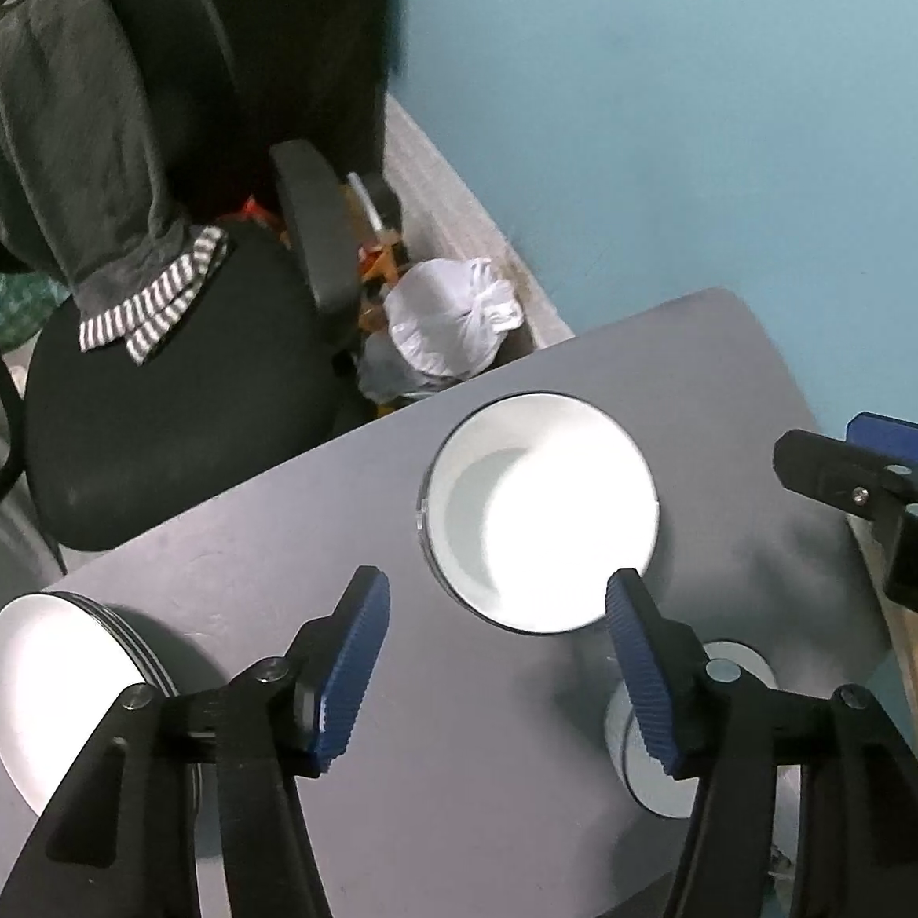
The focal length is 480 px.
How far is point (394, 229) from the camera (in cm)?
102.1
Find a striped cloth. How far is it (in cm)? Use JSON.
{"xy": [154, 310], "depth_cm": 48.0}
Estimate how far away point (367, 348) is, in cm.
74.2
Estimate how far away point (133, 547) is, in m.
0.232
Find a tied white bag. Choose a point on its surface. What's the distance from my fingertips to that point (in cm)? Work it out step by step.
Where the fingertips would meet: pixel (495, 577), depth ≈ 13.1 cm
Tied white bag: pixel (451, 313), depth ≈ 68.5 cm
Ahead = object depth - fingertip depth = 68.5 - 13.1 = 55.4 cm
Right of the fingertips ≈ -6.7 cm
Down from the fingertips ≈ -23.7 cm
Straight-line distance = sqrt(ahead^2 + right^2 + down^2) = sqrt(55.4^2 + (-6.7)^2 + (-23.7)^2) = 60.6 cm
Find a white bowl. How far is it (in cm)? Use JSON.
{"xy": [538, 494], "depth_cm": 25.6}
